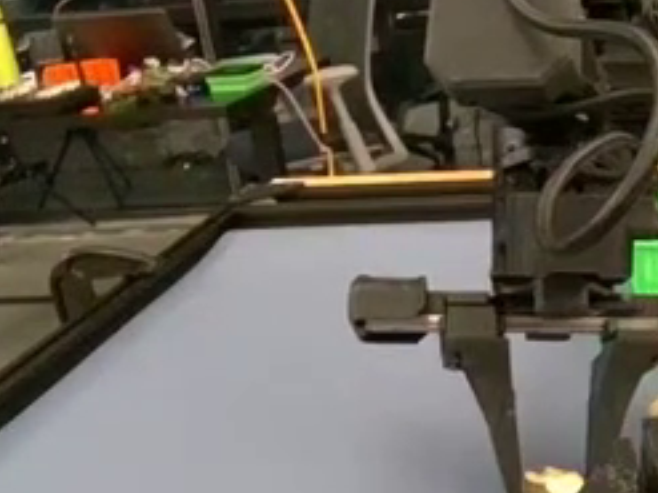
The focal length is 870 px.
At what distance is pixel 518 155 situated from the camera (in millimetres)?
375

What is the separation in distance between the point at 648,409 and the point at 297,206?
0.469 m

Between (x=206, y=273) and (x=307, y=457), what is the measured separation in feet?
1.005

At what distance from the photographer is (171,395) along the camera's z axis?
0.527 metres

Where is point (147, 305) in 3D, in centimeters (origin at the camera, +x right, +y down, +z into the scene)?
(-12.7, 4.4, 67.3)

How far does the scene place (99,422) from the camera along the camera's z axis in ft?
1.671

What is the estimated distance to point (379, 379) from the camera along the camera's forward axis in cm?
50.0

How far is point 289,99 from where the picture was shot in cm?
233.8

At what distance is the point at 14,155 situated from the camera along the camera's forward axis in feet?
11.558

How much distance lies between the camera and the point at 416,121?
3234 millimetres

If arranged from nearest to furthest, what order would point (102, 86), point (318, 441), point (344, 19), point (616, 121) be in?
point (616, 121) → point (318, 441) → point (102, 86) → point (344, 19)

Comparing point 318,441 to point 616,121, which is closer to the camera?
point 616,121

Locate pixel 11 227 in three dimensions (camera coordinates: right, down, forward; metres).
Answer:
(-1.156, -0.058, 3.614)

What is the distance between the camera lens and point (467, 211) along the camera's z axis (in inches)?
30.11

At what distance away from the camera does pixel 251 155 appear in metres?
2.277

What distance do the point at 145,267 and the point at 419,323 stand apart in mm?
370

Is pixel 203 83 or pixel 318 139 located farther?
pixel 318 139

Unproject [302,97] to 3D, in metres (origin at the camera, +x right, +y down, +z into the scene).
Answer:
(-0.058, -0.396, 2.426)

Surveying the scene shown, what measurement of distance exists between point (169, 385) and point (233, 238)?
0.917 ft

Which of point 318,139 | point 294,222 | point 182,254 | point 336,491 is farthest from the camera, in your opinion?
point 318,139

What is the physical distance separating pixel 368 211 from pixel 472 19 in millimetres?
468

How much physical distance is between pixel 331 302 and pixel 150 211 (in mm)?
3029
